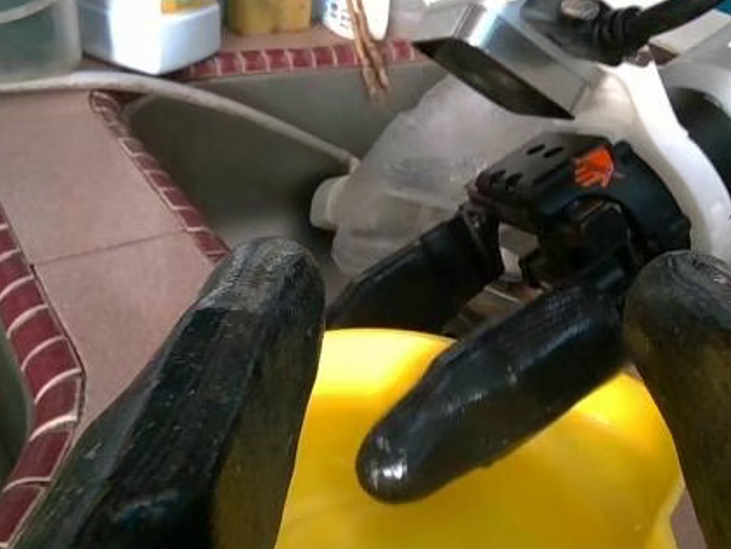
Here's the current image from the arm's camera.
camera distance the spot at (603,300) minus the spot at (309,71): -359 millimeters
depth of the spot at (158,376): 70 millimeters
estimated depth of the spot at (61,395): 233 millimeters
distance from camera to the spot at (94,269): 284 millimeters
